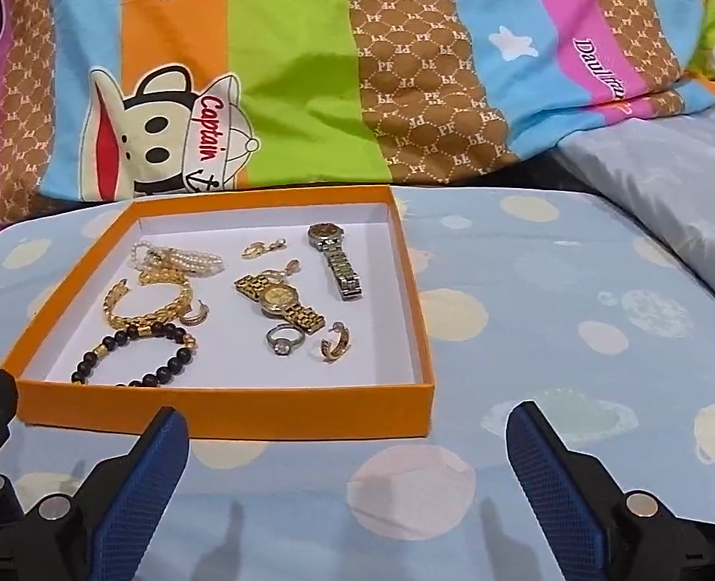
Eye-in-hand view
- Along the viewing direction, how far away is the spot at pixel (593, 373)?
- 20.8cm
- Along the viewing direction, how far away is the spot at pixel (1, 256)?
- 34.3cm
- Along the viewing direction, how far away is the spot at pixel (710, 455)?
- 15.6cm
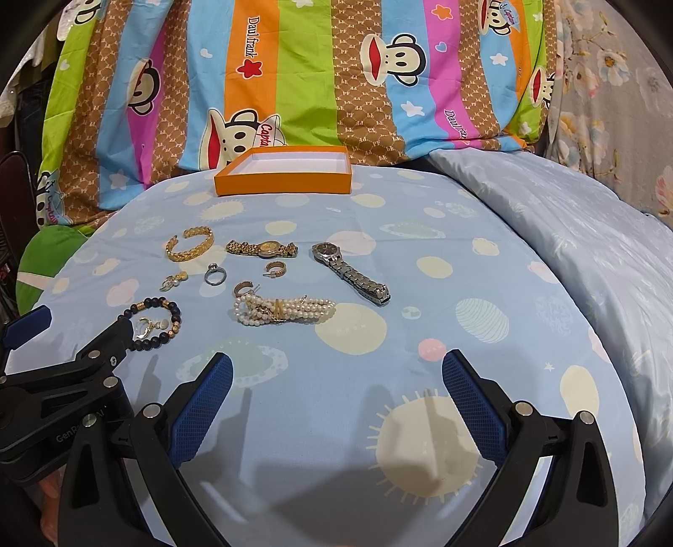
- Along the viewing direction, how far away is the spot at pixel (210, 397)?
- 8.5cm
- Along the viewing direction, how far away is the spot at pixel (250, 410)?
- 12.9cm
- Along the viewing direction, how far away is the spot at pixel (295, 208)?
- 31.7cm
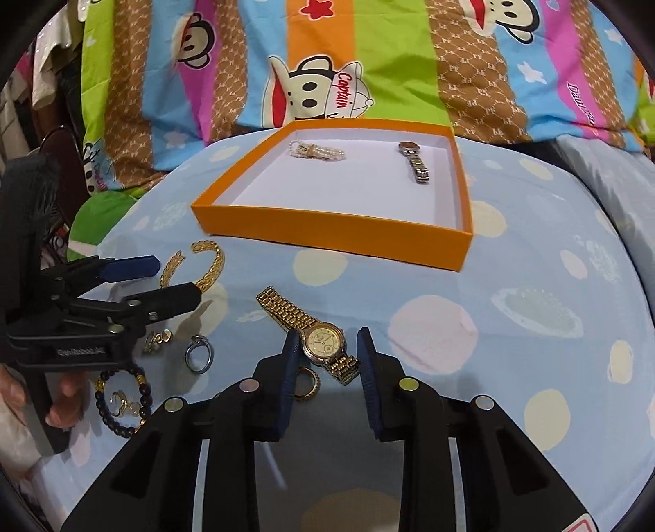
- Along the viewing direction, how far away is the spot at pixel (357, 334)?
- 11.8cm
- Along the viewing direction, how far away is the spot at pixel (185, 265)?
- 18.9cm
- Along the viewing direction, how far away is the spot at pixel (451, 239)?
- 12.9cm
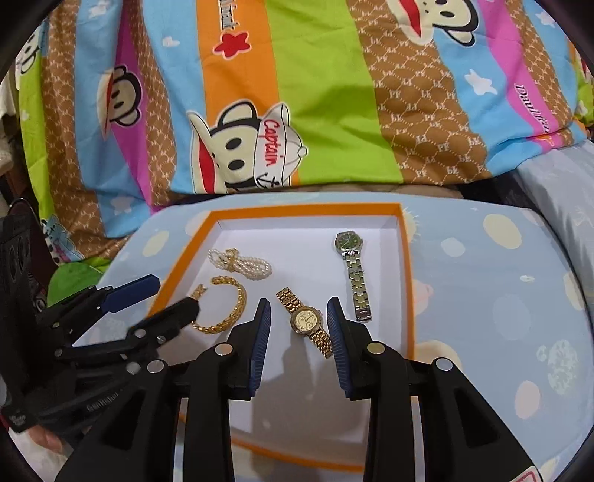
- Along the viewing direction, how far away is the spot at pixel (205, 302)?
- 20.3cm
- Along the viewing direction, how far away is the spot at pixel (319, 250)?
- 21.7cm
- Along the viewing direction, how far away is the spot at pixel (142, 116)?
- 40.9cm
